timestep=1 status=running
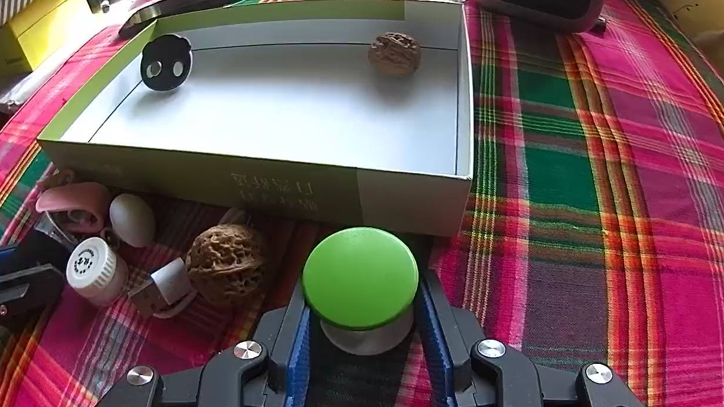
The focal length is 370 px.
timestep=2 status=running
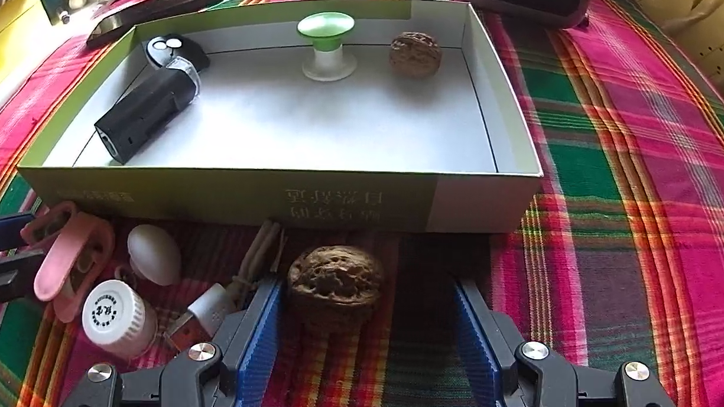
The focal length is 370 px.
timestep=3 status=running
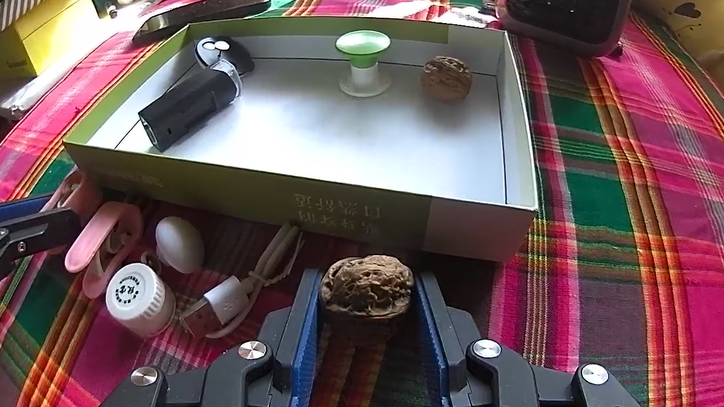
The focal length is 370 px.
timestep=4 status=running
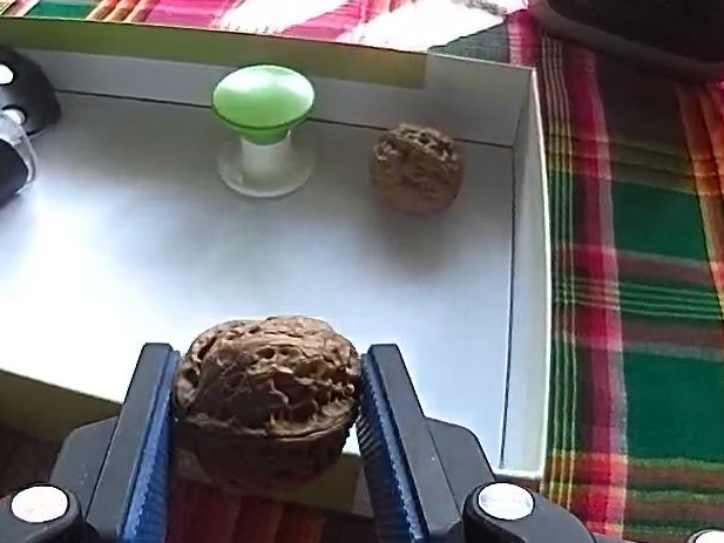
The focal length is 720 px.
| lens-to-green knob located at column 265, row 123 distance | 22.1 centimeters |
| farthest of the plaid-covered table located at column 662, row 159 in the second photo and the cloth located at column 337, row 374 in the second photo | The plaid-covered table |
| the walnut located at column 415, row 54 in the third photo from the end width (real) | 2.9 centimeters |
